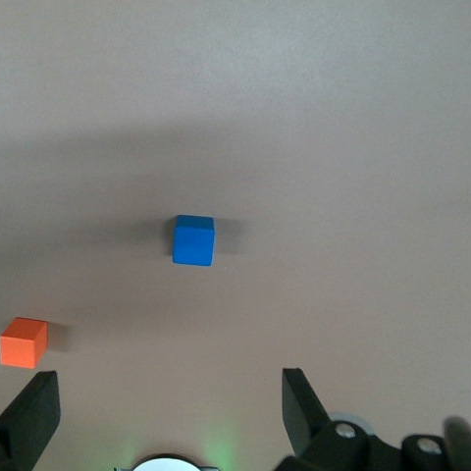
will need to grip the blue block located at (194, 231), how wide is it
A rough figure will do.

5 cm.

